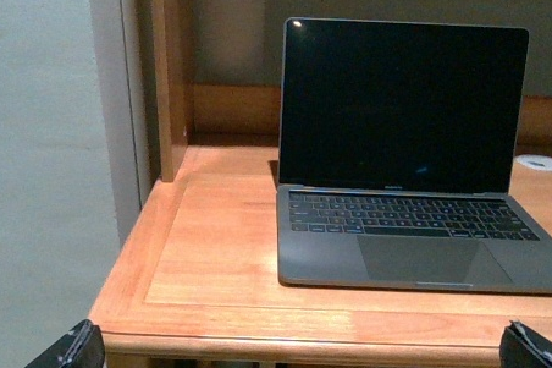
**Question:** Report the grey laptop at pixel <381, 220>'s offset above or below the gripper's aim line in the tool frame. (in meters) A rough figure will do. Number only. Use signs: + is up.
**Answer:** -0.17

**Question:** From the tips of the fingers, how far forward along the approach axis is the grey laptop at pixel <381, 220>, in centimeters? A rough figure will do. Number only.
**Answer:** 38

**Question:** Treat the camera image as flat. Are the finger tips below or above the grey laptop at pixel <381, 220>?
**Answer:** below

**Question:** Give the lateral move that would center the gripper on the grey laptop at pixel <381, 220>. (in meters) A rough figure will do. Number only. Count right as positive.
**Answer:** 0.12

